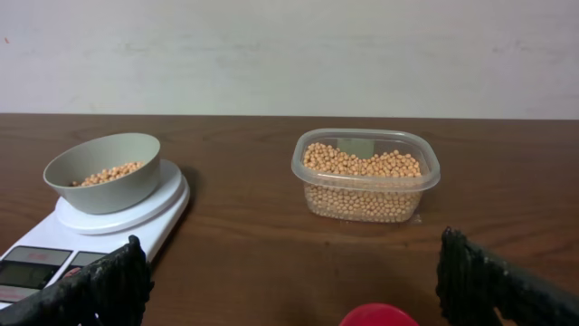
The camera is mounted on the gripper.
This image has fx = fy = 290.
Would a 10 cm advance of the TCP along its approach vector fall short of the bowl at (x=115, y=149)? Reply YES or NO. YES
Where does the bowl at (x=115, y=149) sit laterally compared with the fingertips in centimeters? left 22.4
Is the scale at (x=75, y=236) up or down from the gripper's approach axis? down
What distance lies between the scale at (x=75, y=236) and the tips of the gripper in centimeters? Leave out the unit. 32.1
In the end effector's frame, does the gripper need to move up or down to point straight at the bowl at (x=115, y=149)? down
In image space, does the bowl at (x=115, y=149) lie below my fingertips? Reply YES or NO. NO
